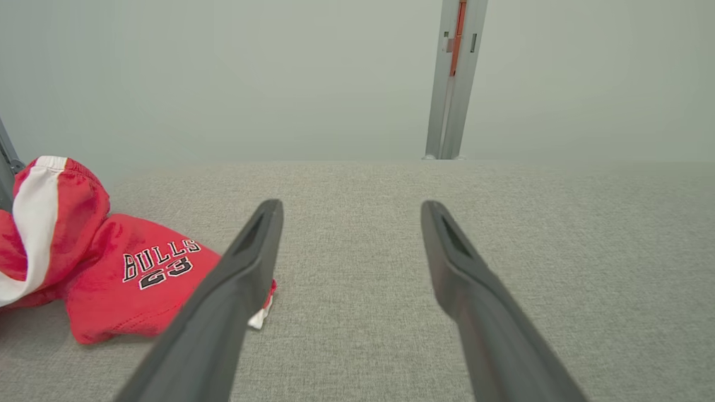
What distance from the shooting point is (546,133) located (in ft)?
2.516

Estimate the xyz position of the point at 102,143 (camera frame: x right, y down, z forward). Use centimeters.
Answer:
(-59.2, -13.5, 75.8)

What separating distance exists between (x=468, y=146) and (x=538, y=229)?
0.484m

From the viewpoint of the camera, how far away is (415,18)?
65.0cm

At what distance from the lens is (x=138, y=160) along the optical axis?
78.4 cm

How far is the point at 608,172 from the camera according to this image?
458 mm

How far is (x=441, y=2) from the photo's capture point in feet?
2.094

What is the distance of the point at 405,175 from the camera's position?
429 mm

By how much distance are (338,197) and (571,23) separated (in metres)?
0.605

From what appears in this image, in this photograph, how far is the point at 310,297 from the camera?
0.259 m

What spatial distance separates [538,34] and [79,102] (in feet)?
3.167

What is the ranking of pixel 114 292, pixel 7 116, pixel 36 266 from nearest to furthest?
pixel 36 266
pixel 114 292
pixel 7 116

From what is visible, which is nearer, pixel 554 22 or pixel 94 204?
pixel 94 204

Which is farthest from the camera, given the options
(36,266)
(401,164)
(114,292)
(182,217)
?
(401,164)

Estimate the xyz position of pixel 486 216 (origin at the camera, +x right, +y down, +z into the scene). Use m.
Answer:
(0.128, 0.015, 0.349)

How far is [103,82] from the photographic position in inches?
27.10

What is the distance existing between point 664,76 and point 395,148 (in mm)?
563

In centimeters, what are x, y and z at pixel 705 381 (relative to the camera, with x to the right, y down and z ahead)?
(21.5, 11.2, 21.3)

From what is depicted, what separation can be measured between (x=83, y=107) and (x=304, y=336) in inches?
31.60

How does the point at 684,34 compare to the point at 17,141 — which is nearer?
the point at 684,34

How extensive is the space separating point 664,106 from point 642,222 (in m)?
0.583

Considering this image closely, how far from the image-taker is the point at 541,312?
0.827 ft

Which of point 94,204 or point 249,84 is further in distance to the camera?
point 249,84
